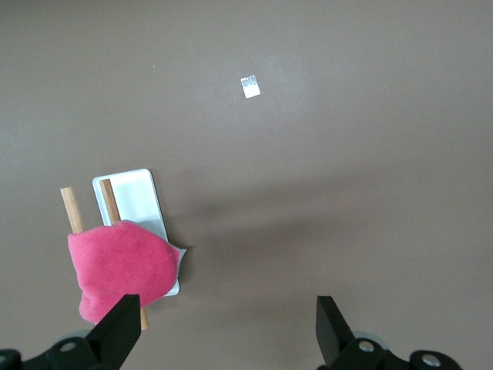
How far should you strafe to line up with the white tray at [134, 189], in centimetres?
Left 19.5 centimetres.
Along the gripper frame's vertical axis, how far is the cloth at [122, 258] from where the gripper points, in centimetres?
Down 6.5 centimetres.
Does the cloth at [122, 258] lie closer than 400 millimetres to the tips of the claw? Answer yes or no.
Yes.
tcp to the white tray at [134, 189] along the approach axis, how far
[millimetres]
371 millimetres.
